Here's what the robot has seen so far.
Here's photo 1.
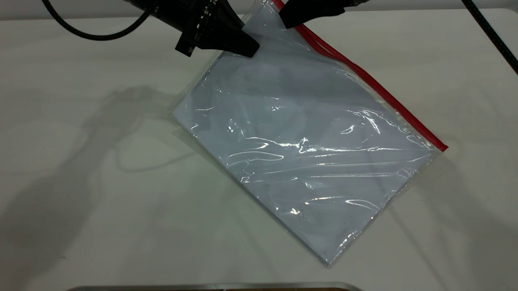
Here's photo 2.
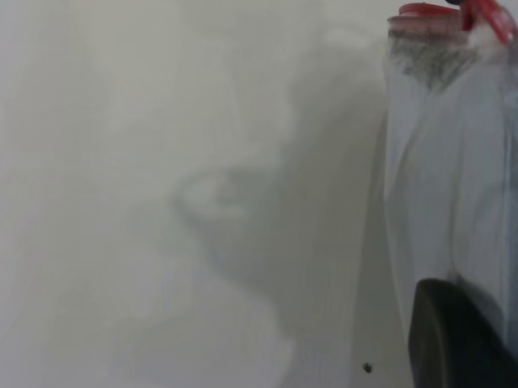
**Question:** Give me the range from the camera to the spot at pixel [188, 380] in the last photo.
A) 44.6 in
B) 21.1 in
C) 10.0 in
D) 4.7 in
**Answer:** C) 10.0 in

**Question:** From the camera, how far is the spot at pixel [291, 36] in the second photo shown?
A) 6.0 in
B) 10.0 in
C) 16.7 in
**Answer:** C) 16.7 in

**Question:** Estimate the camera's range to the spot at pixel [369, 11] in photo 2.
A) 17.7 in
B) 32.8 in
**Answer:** A) 17.7 in

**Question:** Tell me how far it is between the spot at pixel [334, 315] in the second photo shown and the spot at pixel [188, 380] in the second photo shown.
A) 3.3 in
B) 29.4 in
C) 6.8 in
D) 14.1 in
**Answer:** A) 3.3 in

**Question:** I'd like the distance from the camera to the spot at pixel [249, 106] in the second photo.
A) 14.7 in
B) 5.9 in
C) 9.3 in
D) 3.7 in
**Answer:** A) 14.7 in

